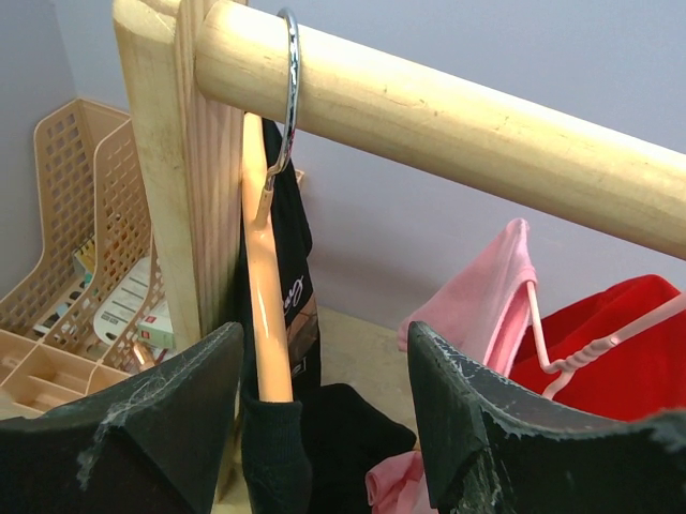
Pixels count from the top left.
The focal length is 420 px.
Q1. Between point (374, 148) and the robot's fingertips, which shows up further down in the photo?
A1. The robot's fingertips.

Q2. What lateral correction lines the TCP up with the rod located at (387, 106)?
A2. Right: 1.9 centimetres.

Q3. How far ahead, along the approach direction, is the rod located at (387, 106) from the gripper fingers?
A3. ~2.4 centimetres.

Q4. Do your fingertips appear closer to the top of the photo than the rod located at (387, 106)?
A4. No.

